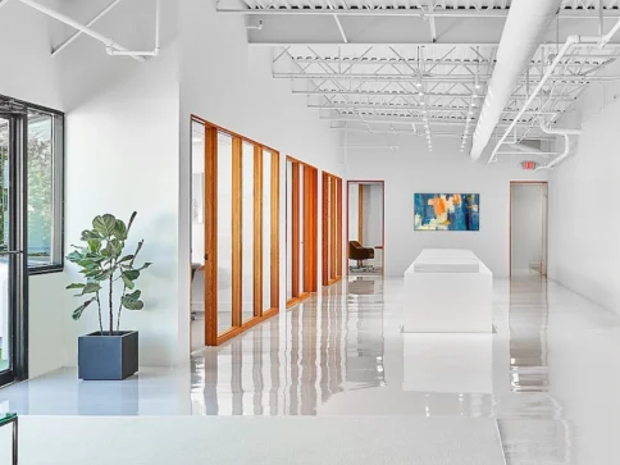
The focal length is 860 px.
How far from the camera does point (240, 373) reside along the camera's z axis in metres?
8.44

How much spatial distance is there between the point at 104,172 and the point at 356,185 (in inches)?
670

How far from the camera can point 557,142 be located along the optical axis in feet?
67.6

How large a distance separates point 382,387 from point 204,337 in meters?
3.29

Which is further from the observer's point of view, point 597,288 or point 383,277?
point 383,277

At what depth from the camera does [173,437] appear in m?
5.96

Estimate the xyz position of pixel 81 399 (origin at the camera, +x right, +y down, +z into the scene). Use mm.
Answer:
(-1815, 1348, 7379)

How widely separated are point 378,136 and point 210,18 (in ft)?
45.1

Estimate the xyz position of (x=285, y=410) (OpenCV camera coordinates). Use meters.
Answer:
(-0.17, 1.36, 6.70)

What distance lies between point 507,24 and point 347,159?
15475 millimetres

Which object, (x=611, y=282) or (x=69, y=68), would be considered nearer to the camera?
(x=69, y=68)

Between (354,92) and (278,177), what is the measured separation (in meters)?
3.02

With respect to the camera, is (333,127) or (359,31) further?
(333,127)

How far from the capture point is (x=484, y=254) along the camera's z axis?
2298 cm

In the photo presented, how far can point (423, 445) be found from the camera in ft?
17.8

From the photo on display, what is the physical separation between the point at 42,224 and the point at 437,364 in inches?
158

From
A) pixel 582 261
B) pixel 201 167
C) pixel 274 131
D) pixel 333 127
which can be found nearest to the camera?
pixel 201 167

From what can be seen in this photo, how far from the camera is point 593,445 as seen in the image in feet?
17.5

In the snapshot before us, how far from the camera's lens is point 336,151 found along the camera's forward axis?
851 inches

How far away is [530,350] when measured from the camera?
31.2 feet

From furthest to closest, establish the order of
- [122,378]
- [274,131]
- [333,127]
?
1. [333,127]
2. [274,131]
3. [122,378]

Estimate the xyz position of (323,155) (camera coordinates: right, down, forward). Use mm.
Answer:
(335, -1714, 19433)

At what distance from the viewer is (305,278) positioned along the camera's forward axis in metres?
17.6
